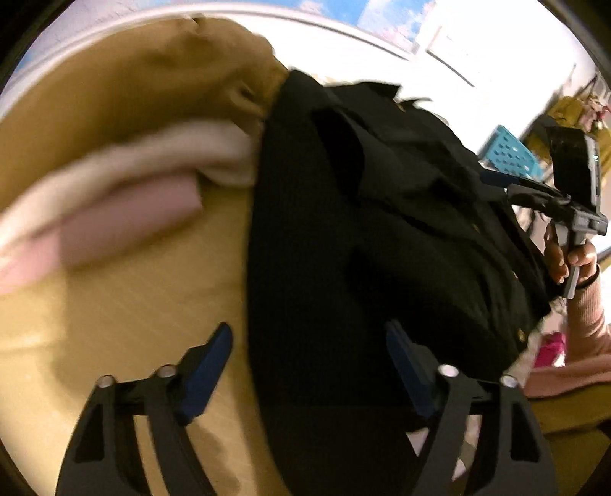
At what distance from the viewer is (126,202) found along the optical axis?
116 millimetres

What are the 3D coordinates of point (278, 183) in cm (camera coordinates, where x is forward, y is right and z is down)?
(14.2, -1.7, -4.9)

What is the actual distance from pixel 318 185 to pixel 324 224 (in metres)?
0.03

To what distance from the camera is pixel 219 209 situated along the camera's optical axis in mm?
172

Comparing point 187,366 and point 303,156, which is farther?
point 303,156

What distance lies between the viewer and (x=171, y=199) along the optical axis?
5.30 inches

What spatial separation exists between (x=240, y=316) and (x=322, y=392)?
0.220 ft

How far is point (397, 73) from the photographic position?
35.9cm

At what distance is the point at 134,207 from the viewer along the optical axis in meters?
0.12

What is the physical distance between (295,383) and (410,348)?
54 millimetres

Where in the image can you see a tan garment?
(134, 84)

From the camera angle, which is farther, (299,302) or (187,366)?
(299,302)

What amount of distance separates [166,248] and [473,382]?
7.11 inches

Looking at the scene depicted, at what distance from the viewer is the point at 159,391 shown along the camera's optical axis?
66 mm

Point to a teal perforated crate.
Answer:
(508,153)

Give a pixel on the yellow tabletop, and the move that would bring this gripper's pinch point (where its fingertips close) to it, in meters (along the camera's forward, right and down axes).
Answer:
(126,305), offset (-0.018, -0.111, -0.007)

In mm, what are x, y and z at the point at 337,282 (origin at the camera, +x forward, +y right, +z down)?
(128, 17, 11)

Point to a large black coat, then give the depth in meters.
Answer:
(363, 229), 0.148 meters

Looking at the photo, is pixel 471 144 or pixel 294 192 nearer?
pixel 294 192

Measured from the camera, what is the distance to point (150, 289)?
0.408 ft

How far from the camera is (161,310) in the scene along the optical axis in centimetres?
12.1
